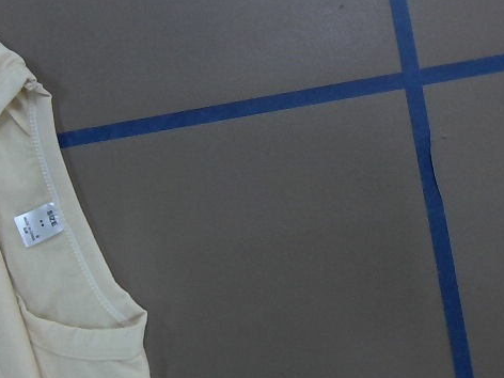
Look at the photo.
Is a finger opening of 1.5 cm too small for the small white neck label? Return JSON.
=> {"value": true}
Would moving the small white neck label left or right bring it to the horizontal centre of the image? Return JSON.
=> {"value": "right"}
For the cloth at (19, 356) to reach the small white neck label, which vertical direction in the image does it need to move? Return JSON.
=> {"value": "up"}
